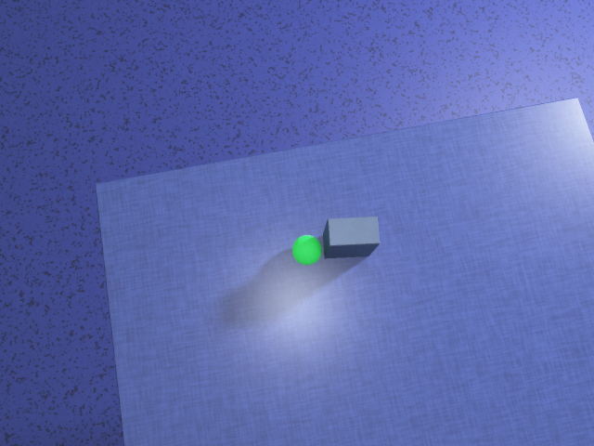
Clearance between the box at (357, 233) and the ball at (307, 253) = 0.5 cm
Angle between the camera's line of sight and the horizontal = 76°
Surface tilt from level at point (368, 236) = 0°
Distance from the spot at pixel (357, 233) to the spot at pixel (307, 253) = 8.5 cm
